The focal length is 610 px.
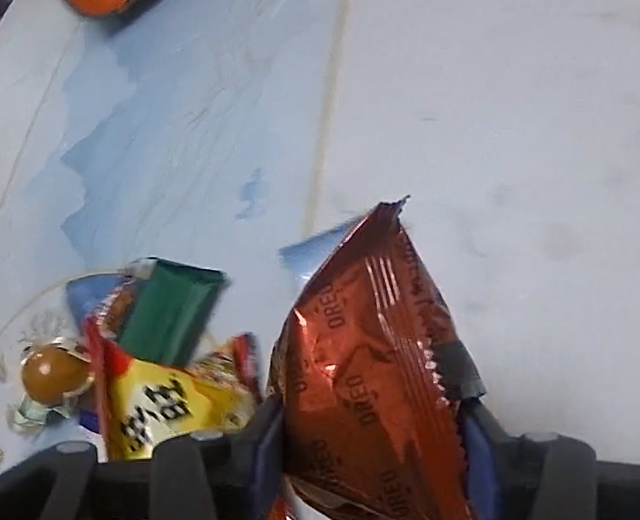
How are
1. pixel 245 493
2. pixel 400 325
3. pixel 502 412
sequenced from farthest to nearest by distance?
1. pixel 502 412
2. pixel 400 325
3. pixel 245 493

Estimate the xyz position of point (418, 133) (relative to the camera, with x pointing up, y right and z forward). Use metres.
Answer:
(0.071, 0.054, 0.333)

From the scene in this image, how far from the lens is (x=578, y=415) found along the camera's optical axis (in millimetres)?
240

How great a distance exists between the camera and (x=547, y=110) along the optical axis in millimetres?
307

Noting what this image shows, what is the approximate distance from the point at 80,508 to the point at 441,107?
0.999ft

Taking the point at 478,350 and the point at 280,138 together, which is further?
the point at 280,138

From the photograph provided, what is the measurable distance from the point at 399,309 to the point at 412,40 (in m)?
0.285

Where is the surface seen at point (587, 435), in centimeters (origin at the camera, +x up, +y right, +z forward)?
(-7.5, 11.2, 23.4)

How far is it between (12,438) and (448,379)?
344 mm

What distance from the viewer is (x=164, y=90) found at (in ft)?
1.436

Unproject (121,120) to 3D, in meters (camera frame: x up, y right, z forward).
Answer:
(0.107, -0.154, 0.444)

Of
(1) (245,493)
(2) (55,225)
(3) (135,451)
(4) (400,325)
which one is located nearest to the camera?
(1) (245,493)

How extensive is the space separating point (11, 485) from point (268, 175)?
0.295 meters

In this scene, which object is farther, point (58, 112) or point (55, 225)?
point (58, 112)

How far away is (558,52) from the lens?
0.321m

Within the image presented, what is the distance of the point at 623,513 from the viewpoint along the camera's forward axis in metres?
0.083

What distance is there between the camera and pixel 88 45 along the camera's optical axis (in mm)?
517

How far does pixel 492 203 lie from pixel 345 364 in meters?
0.196

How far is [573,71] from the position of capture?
311 millimetres

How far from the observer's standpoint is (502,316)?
0.892 ft

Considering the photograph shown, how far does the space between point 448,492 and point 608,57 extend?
286mm

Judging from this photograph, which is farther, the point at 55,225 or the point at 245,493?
the point at 55,225

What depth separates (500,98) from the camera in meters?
0.322
